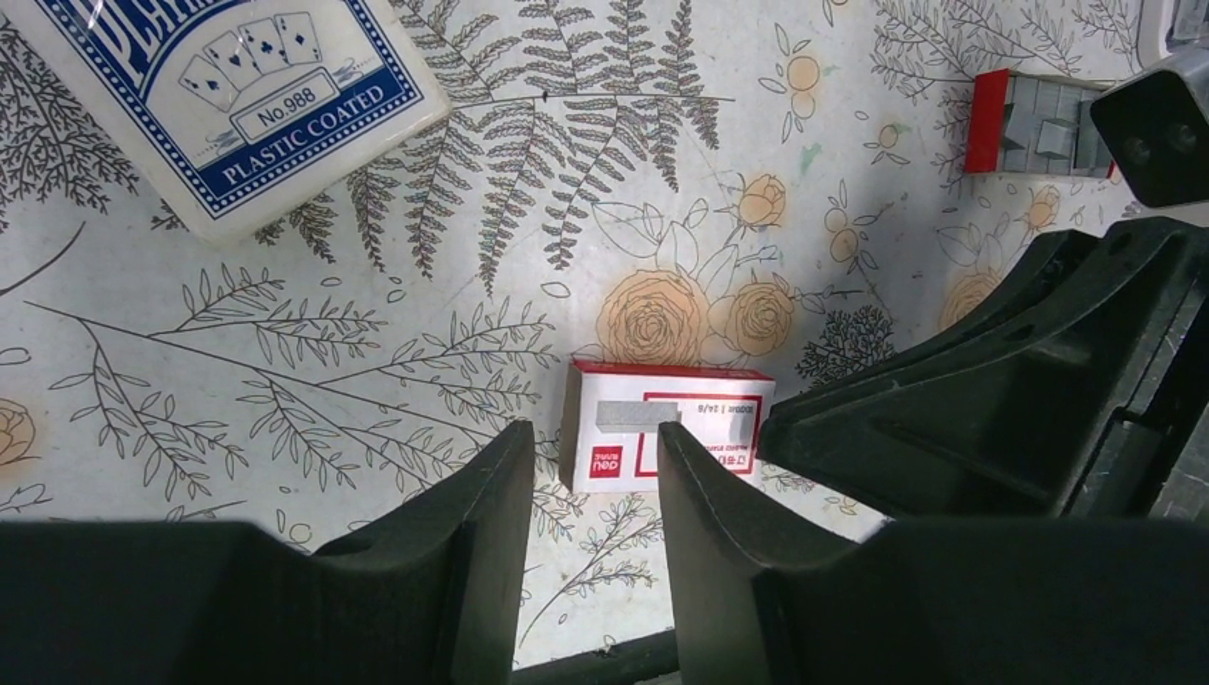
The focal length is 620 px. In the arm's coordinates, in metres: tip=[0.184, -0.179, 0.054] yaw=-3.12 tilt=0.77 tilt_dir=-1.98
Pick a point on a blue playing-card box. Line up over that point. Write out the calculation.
Blue playing-card box: at (213, 84)
Going straight down, the gripper lands at: (545, 383)
Gap right in the image ≈ -0.078 m
Gap up in the image ≈ 0.078 m
Image right, in the arm's axes = (cos(yaw), sin(yaw)) = (cos(-3.12), sin(-3.12)) = (-1.000, -0.022)
Image up, in the arm's axes = (-sin(yaw), cos(yaw)) = (0.022, -1.000)
Move = gap right × image right + gap up × image up = -0.078 × (-1.000, -0.022) + 0.078 × (0.022, -1.000) = (0.080, -0.076) m
Goal = tip + move = (0.184, -0.179) + (0.080, -0.076) = (0.264, -0.255) m
Distance to move = √(0.080² + (-0.076)²) = 0.110 m
Already lined up (within 0.02 m)? 0.110 ≥ 0.02, so no
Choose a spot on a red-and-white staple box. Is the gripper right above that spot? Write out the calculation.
Red-and-white staple box: at (622, 445)
Going straight down, the gripper lands at: (545, 383)
Gap right in the image ≈ 0.020 m
Gap up in the image ≈ -0.017 m
Image right, in the arm's axes = (cos(yaw), sin(yaw)) = (cos(-3.12), sin(-3.12)) = (-1.000, -0.022)
Image up, in the arm's axes = (-sin(yaw), cos(yaw)) = (0.022, -1.000)
Move = gap right × image right + gap up × image up = 0.020 × (-1.000, -0.022) + (-0.017) × (0.022, -1.000) = (-0.020, 0.017) m
Goal = tip + move = (0.184, -0.179) + (-0.020, 0.017) = (0.164, -0.162) m
Distance to move = √((-0.020)² + 0.017²) = 0.026 m
Lined up (within 0.02 m)? 0.026 ≥ 0.02, so no
